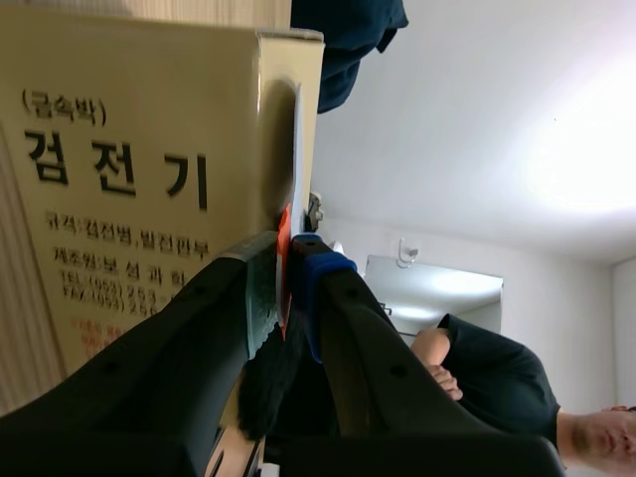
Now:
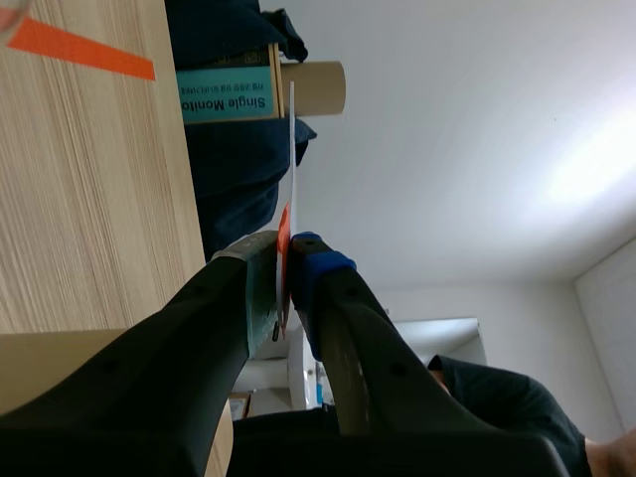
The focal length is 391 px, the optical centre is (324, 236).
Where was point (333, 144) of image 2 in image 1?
[410, 60]
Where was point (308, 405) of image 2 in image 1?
hidden
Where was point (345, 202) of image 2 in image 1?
[405, 128]
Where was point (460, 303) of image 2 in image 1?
[489, 262]
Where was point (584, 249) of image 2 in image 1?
[635, 236]
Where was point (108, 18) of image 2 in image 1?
out of view
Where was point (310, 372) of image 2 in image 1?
hidden
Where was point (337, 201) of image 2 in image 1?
[397, 125]
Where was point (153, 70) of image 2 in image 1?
out of view
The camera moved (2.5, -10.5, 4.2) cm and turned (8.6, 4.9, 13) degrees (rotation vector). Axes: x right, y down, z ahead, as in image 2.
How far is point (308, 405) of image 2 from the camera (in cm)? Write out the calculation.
Same point in image 1: hidden, so can't triangulate
Depth ≈ 203.0 cm
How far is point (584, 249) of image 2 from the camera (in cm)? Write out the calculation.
Same point in image 1: (635, 236)
Lens distortion: too large to triangulate
Depth ≈ 196.4 cm
